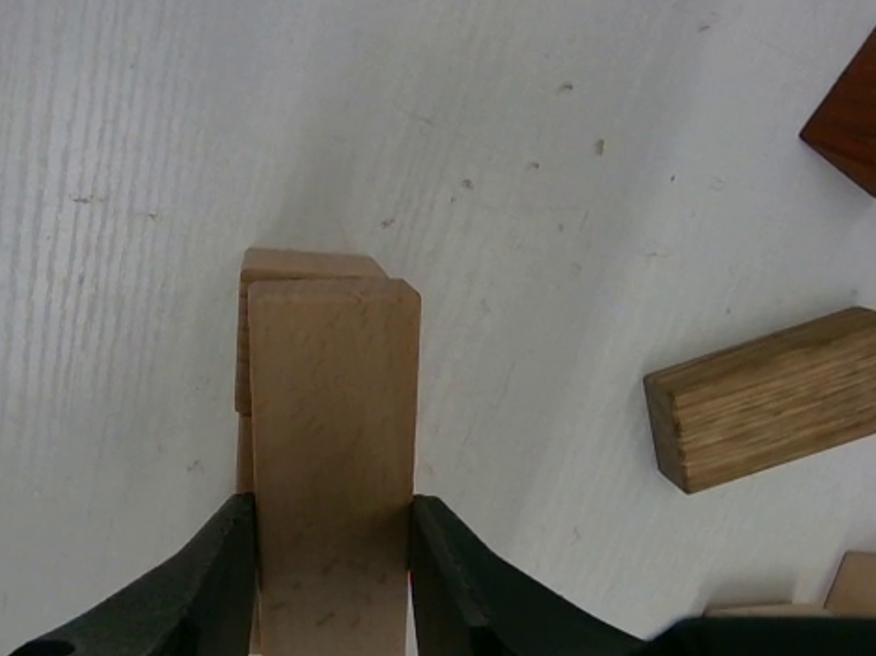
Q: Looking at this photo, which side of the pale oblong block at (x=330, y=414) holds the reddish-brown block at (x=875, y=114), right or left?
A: right
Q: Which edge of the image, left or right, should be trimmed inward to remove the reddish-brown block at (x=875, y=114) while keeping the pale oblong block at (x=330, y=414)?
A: right
